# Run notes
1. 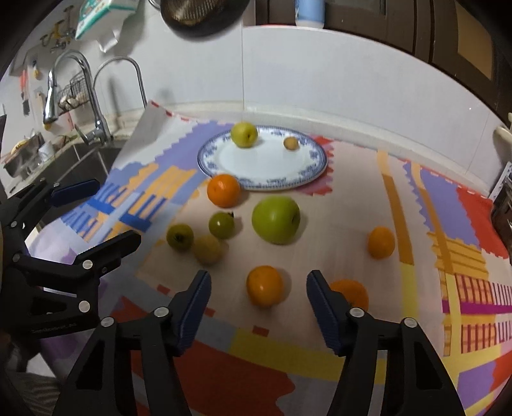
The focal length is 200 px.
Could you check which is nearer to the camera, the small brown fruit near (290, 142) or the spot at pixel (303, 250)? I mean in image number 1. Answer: the spot at pixel (303, 250)
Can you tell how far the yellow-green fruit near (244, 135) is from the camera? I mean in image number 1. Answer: 319 mm
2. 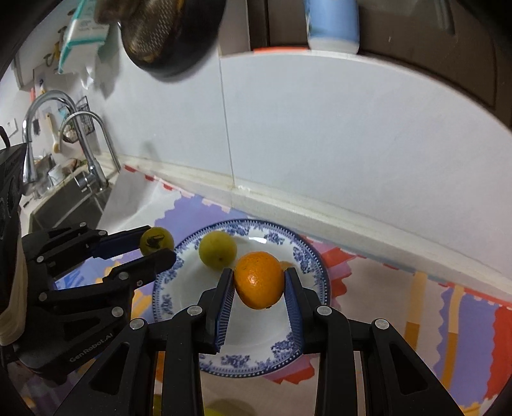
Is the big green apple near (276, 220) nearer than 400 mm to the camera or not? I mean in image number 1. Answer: yep
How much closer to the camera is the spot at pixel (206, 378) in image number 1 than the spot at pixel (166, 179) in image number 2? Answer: 269 mm
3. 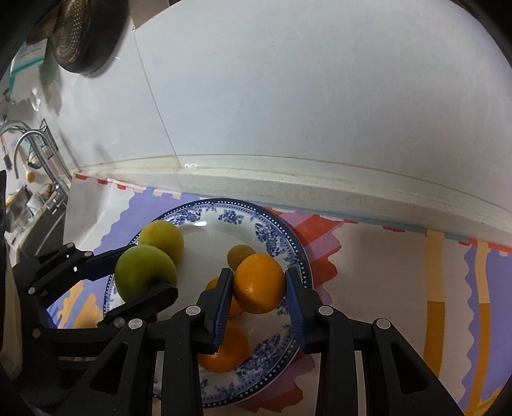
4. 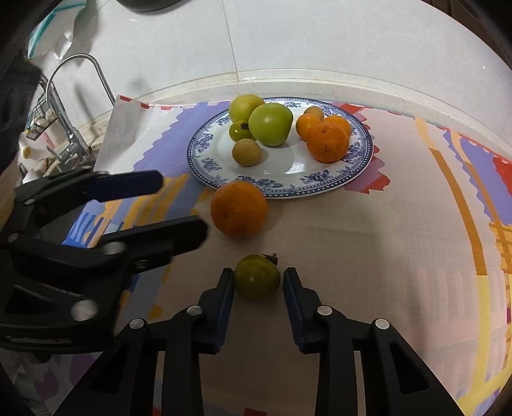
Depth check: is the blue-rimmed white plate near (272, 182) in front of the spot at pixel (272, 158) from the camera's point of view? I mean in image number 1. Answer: yep
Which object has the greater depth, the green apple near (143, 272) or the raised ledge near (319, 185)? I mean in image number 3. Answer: the raised ledge
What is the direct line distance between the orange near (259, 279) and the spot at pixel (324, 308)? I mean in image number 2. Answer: 40 mm
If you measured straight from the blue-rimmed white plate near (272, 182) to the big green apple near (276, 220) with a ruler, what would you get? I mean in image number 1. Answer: 96 mm
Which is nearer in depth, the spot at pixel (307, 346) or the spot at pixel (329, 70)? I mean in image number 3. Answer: the spot at pixel (307, 346)
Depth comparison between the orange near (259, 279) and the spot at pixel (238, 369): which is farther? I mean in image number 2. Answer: the spot at pixel (238, 369)
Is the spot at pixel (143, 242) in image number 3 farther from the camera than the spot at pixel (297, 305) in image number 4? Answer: yep
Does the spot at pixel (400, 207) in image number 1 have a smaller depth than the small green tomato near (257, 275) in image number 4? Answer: nope
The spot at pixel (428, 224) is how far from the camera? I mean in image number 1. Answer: 224 mm
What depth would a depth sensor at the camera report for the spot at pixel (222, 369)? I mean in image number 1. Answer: 122 mm
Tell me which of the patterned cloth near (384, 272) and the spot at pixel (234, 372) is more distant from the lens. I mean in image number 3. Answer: the patterned cloth near (384, 272)
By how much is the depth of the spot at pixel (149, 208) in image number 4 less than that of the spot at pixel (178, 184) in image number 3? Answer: 72 mm
